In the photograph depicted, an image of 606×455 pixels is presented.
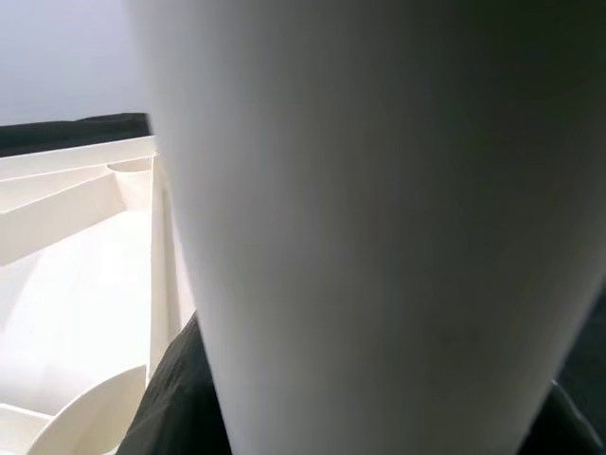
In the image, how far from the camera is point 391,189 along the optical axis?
1.76 inches

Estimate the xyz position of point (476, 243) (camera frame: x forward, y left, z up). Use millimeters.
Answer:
(47, -21, -2)

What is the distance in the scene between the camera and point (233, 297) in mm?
58

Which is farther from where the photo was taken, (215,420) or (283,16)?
(215,420)

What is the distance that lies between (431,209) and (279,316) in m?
0.03

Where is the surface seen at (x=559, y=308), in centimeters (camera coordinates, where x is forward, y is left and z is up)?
(5.4, -3.6, -1.2)

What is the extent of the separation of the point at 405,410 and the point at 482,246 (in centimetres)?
2.8

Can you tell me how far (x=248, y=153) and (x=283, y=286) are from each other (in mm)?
19

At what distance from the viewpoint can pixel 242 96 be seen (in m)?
0.05

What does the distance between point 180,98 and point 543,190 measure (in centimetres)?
4.7

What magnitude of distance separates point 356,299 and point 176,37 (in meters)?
0.04

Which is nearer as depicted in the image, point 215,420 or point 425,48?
point 425,48

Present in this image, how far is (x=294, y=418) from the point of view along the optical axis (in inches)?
2.41

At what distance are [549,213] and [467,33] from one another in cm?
2.4

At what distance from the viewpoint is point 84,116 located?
0.50 metres

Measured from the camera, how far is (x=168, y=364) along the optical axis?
65 mm

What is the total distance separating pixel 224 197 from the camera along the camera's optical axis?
5.3 centimetres

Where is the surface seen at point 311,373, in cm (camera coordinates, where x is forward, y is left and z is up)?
(5.7, -0.1, -2.2)

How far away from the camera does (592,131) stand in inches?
1.69

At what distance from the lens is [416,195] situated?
1.77 inches
